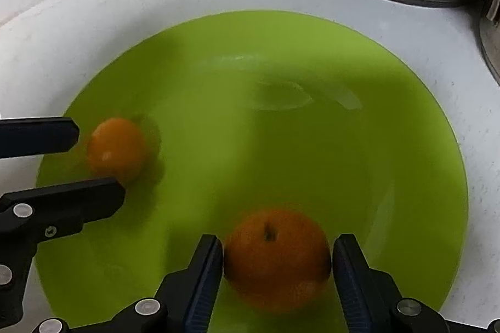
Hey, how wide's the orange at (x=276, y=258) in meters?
0.035
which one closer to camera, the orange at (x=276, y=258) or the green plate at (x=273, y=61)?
orange
